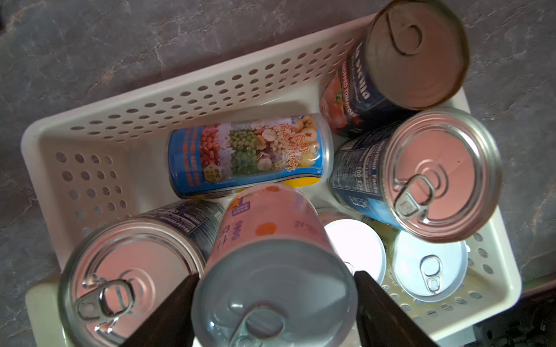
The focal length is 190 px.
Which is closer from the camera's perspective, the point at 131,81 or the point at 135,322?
the point at 135,322

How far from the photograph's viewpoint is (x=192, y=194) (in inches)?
6.91

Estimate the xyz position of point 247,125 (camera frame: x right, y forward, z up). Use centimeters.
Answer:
(-2.6, 17.4, 3.9)

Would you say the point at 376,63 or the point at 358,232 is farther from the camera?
the point at 358,232

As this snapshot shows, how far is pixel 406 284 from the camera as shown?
180 millimetres

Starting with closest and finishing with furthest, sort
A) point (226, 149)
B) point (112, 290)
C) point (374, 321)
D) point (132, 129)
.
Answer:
point (374, 321), point (112, 290), point (226, 149), point (132, 129)

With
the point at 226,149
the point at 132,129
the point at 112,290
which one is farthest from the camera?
the point at 132,129

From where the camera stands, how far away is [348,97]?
169mm

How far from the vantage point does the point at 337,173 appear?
0.206m

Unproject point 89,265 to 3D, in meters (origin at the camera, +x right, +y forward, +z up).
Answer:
(-0.111, 0.116, -0.052)

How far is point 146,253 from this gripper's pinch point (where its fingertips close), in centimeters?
8.4

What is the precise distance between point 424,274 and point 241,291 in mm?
189

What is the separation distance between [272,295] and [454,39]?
0.625ft

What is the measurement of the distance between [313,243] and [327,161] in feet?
0.364

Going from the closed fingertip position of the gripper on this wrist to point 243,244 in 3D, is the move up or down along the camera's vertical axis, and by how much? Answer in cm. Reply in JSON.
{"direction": "up", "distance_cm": 2.4}

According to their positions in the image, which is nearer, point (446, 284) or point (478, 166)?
point (478, 166)

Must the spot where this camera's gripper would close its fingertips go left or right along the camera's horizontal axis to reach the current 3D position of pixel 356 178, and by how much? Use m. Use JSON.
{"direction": "right", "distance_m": 0.067}

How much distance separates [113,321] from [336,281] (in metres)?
0.137

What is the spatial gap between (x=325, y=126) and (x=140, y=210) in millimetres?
215

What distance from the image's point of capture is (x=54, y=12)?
0.718ft

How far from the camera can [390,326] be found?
0.213 feet

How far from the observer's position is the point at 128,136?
0.640 ft

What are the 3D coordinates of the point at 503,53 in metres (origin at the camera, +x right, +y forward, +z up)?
(0.302, 0.258, 0.148)

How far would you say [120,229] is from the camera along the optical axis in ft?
0.380

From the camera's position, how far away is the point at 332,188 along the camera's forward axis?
226 mm

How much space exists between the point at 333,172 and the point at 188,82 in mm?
162

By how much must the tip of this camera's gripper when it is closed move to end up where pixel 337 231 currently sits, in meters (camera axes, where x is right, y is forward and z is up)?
(0.054, 0.074, 0.002)
